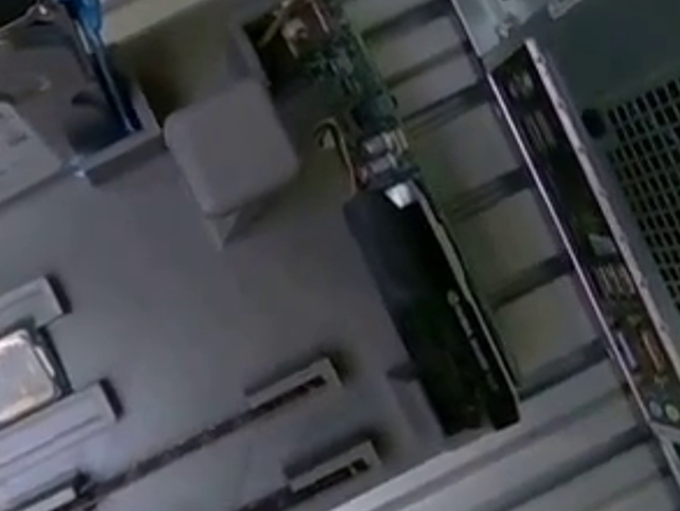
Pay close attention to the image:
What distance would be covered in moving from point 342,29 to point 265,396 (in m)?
0.137

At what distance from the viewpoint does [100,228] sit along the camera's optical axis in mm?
359

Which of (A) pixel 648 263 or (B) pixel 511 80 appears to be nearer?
(A) pixel 648 263

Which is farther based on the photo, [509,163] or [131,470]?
[509,163]

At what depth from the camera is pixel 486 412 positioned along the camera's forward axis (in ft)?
1.028

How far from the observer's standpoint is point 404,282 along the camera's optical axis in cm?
32.2

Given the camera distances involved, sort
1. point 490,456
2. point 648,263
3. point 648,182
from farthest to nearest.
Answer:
point 490,456, point 648,263, point 648,182

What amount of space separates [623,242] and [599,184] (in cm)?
2.2

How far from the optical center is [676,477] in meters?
0.387

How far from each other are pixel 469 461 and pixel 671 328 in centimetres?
9.8

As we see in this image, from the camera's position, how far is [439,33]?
39.4 cm

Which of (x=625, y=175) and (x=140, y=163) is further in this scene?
(x=140, y=163)

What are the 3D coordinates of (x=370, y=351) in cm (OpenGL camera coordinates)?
(1.1, -3.9, -37.4)

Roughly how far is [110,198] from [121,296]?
3.9 centimetres

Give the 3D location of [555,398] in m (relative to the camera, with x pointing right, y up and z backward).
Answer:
(0.088, -0.060, -0.393)

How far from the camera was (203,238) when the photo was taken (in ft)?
1.199

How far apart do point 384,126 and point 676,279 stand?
0.110m

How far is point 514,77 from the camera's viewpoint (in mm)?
366

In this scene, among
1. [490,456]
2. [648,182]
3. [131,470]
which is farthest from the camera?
[490,456]

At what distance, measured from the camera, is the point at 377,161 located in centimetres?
31.7

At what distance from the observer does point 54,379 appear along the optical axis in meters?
0.349

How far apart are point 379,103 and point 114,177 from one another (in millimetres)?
115

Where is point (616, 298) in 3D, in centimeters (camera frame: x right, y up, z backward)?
(10.3, -1.7, -36.7)
